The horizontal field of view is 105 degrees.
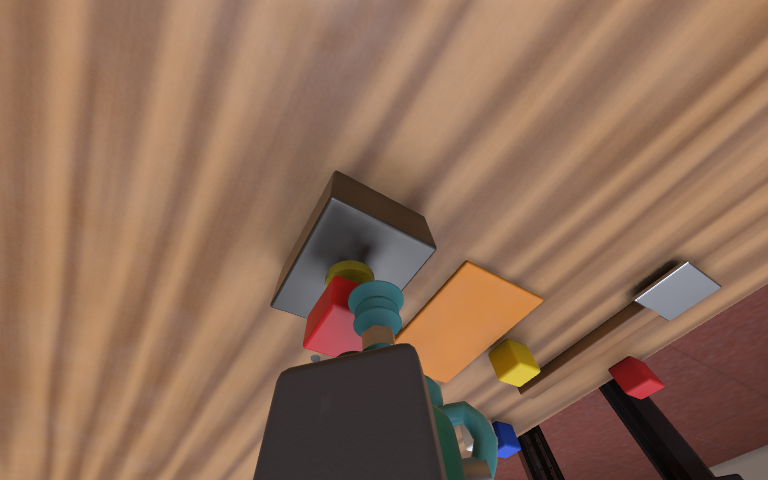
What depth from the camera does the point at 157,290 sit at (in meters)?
0.225

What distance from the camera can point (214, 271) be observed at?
21.9 cm

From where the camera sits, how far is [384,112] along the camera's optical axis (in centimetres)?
16.8

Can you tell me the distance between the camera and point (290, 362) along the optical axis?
285mm

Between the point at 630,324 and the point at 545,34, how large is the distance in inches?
10.44

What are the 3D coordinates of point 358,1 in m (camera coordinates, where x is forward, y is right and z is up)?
(0.140, -0.012, 0.113)

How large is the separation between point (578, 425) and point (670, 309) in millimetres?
2546

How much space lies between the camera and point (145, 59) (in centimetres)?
14.6

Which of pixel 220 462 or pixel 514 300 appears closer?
pixel 514 300

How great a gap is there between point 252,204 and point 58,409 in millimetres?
329

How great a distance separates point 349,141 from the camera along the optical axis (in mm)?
175

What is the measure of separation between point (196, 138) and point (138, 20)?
54 millimetres

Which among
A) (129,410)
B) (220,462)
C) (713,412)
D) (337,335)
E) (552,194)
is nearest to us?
(337,335)

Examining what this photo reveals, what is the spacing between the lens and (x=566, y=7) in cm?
14.7

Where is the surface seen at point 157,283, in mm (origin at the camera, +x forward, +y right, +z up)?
(221, -170, -33)

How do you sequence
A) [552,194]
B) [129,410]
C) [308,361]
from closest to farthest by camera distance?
[552,194] < [308,361] < [129,410]

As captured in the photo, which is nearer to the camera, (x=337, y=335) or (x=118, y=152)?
(x=337, y=335)

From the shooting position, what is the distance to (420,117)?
0.560ft

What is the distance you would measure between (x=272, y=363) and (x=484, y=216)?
23.6cm

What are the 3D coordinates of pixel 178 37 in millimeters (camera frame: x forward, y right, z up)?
(142, -99, 97)

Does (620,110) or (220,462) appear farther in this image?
(220,462)

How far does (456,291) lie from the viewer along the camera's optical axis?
243 mm

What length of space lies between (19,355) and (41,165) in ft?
0.656
